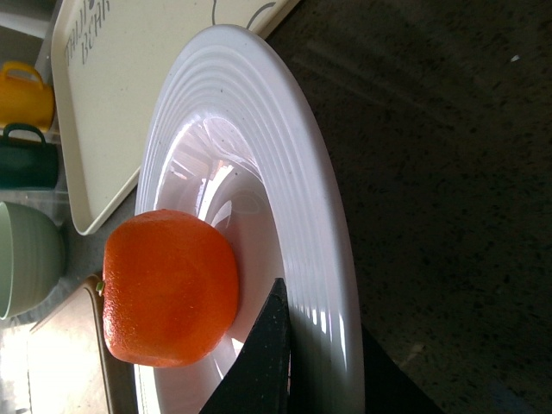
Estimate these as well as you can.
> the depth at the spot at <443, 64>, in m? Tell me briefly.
It's roughly 0.120 meters from the lens.
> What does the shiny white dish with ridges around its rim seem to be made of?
Glazed ceramic
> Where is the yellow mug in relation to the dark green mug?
Next to it
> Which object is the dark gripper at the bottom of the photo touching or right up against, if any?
The white dish's rim
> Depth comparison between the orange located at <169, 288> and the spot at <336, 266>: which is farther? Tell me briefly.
That's the orange located at <169, 288>.
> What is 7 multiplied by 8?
56
